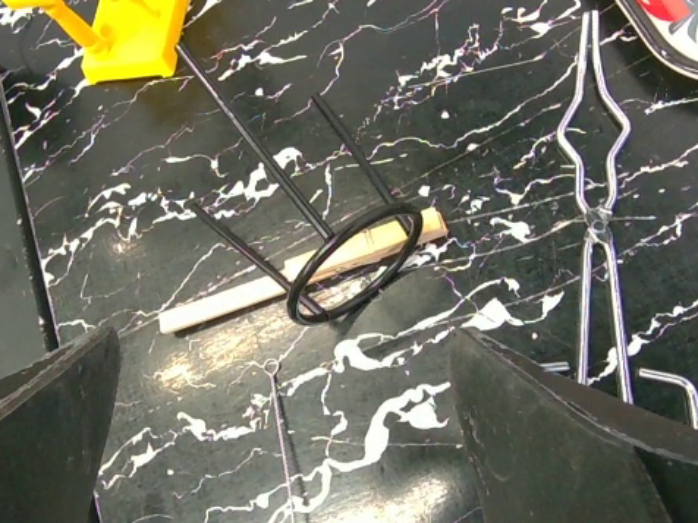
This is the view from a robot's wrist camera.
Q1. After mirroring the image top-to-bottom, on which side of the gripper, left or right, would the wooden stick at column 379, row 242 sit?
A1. right

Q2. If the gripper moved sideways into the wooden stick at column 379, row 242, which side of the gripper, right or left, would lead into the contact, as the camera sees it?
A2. right

